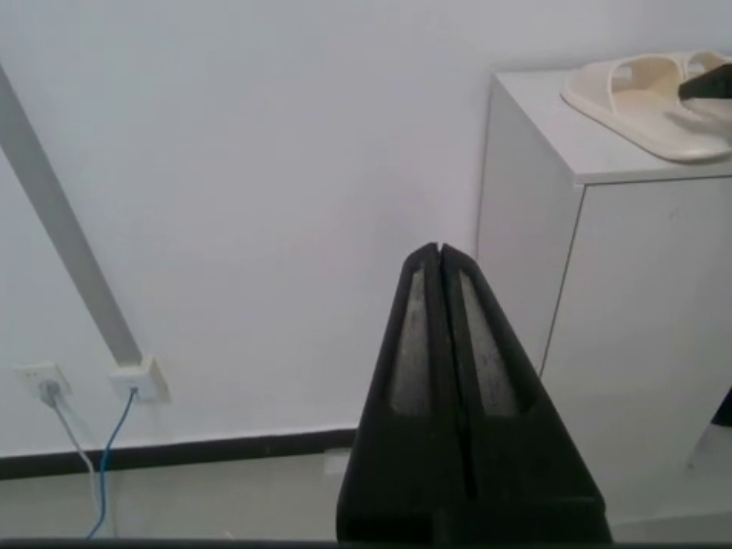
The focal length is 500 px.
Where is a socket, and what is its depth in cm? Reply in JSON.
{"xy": [142, 377], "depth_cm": 90.7}
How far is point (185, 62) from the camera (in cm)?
63.9
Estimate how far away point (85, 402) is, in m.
0.970
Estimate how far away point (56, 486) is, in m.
1.063
